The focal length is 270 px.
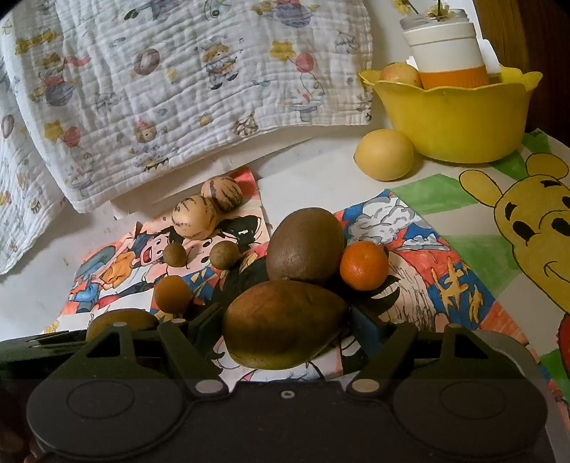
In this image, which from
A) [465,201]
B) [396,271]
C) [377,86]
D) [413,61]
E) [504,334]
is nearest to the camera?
[504,334]

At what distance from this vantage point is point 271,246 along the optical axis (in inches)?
7.18

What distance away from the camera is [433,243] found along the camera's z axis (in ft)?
0.572

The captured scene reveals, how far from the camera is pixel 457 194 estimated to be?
209 millimetres

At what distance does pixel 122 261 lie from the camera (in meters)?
0.340

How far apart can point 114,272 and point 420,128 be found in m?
0.429

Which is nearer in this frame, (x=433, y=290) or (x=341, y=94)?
(x=433, y=290)

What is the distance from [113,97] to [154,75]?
2.36 inches

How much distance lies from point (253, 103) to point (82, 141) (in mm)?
225

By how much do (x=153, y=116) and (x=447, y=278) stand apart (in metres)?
0.345

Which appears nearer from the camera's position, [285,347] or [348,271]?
[285,347]

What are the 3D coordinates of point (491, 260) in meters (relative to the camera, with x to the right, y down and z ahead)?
(0.142, 0.010, 0.146)

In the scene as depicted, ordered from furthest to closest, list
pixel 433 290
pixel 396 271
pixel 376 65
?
pixel 376 65
pixel 396 271
pixel 433 290

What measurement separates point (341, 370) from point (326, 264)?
6.6 cm

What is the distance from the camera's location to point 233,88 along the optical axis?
273 millimetres

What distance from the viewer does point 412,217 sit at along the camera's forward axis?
20.3cm

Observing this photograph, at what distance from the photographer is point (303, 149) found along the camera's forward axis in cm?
35.6

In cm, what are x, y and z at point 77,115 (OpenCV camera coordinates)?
(-26.4, -16.3, 22.2)

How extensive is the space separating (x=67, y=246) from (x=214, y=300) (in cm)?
38.7

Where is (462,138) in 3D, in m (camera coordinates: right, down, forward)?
(0.163, -0.101, 0.196)

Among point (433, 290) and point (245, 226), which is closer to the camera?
point (433, 290)

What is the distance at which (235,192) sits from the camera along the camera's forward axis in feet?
1.051

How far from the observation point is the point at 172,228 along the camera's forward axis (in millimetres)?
357
